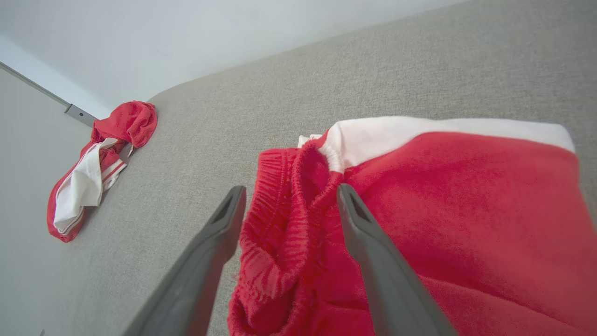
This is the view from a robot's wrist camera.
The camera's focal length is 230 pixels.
camera-to-pixel (x=432, y=20) distance - 0.202 m
the gathered red waistband near (x=298, y=186) distance from viewpoint - 0.148 m
the garment near (x=466, y=209) depth - 0.121 m
pixel (x=372, y=21) vs pixel (x=133, y=182) closest - pixel (x=133, y=182)
range delta pixel (x=145, y=135) minus pixel (x=353, y=198) - 0.267 m
